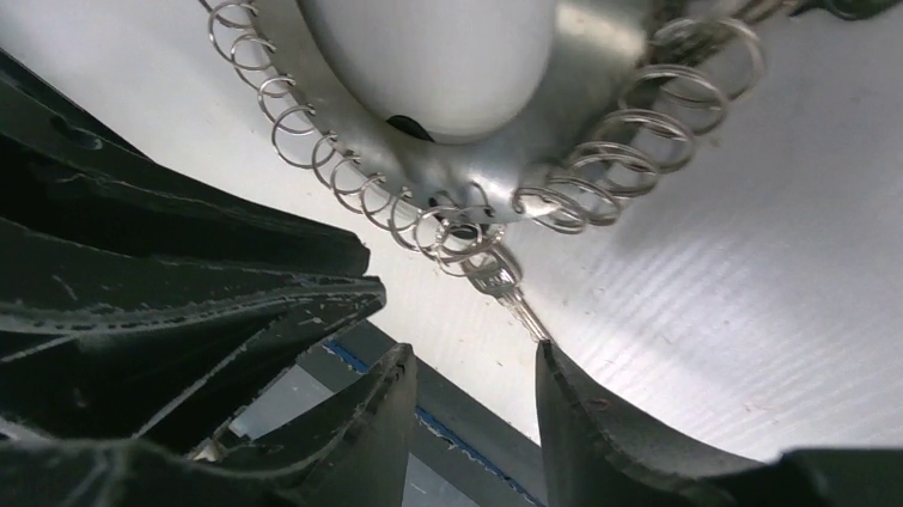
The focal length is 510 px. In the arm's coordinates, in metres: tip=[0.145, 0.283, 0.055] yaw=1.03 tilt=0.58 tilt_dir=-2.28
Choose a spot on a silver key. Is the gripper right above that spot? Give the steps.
Silver key: pixel (494, 275)
Where the gripper would land: (532, 269)
Gap right in the picture ≈ -0.014 m
Gap up in the picture ≈ -0.010 m
Picture right, in the arm's axes = (cos(yaw), sin(yaw)) = (cos(1.03), sin(1.03)) = (0.515, 0.857)
Picture up, in the arm's axes = (-sin(yaw), cos(yaw)) = (-0.857, 0.515)
Move = gap right × picture right + gap up × picture up = -0.014 × (0.515, 0.857) + (-0.010) × (-0.857, 0.515) = (0.001, -0.017) m
New position = tip + move = (0.145, 0.283) + (0.001, -0.017) = (0.146, 0.266) m
Distance to move = √(0.001² + (-0.017)²) = 0.017 m
Lined up (within 0.02 m)? 0.017 < 0.02, so yes
